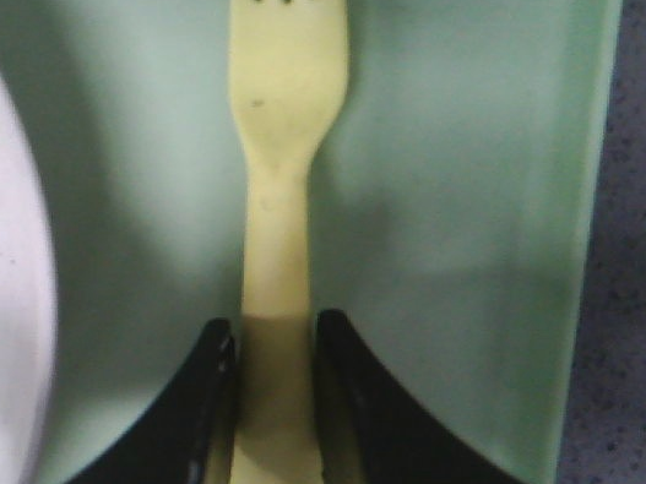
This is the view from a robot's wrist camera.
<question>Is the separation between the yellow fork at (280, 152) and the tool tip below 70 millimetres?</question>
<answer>yes</answer>
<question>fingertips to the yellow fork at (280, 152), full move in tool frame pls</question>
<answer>1 millimetre to the left, 37 millimetres up, 17 millimetres forward</answer>
